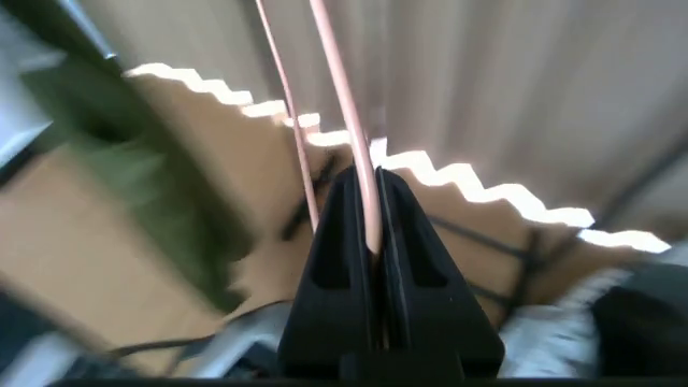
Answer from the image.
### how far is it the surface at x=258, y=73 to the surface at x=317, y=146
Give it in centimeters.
Close to 32 cm.

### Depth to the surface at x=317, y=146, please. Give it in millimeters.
It's 1268 mm away.

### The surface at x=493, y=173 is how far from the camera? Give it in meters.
I'd say 1.16 m.

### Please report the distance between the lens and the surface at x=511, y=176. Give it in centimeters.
Its depth is about 114 cm.

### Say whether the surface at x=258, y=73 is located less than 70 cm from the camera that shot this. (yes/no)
No.

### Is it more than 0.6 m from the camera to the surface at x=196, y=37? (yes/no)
Yes.

